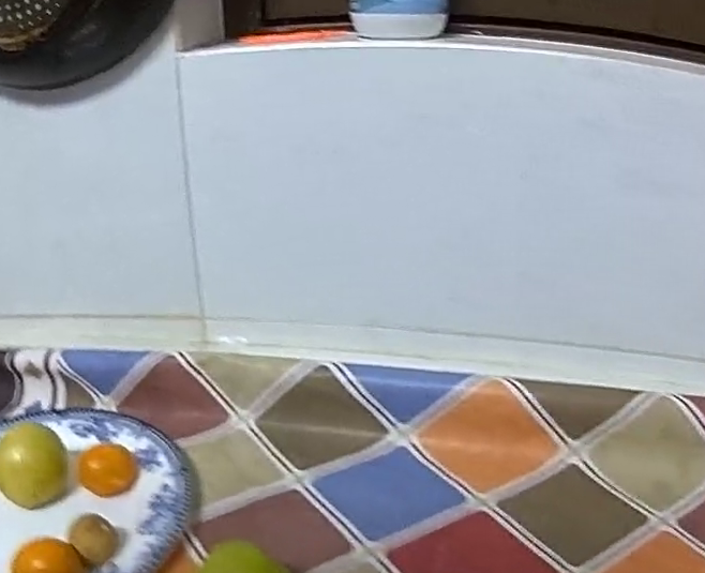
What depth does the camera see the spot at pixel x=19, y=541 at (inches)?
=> 12.8
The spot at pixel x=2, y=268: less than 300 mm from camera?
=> Nope.
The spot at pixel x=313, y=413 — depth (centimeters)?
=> 42.5
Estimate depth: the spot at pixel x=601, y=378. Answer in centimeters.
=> 40.2
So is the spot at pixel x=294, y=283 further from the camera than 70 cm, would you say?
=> Nope.
